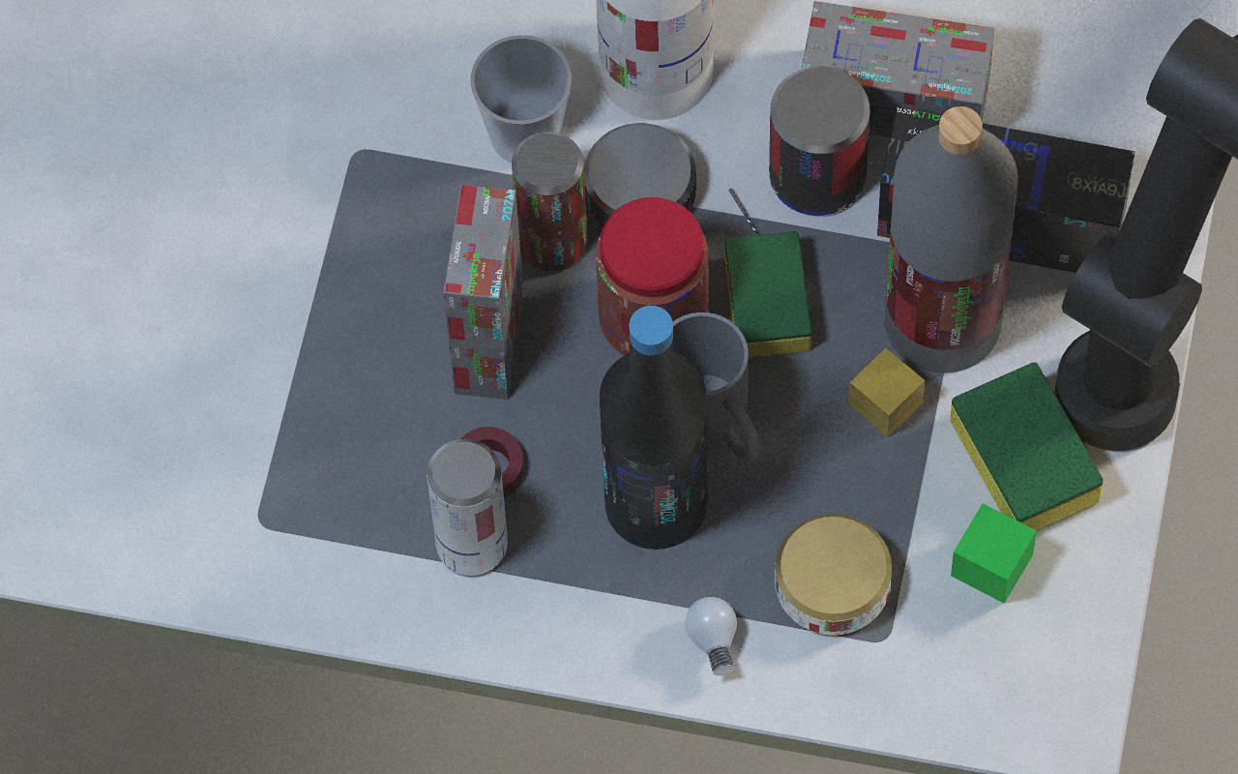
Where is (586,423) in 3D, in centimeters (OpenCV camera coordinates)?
(-2.4, 2.7, 379.6)

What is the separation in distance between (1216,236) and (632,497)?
4.244 ft

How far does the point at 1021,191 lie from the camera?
12.380 ft

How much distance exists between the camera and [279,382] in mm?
3816

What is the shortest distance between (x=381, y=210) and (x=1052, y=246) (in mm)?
511

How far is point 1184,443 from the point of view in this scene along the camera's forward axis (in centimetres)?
473.2

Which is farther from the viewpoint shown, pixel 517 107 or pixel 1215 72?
pixel 517 107

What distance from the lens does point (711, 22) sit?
3.834 m

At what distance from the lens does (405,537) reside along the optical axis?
3.760 metres

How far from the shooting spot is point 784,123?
3777 millimetres

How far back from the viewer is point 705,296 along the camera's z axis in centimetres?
377.1

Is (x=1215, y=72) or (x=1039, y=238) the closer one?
(x=1215, y=72)

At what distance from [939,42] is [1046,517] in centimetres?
37.8

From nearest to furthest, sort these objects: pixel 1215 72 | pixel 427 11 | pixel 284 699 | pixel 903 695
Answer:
pixel 1215 72 < pixel 903 695 < pixel 427 11 < pixel 284 699

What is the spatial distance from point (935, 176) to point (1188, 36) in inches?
8.35

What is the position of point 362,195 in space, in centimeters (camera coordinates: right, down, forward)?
(-19.6, -14.6, 388.1)

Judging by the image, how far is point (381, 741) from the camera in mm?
4620
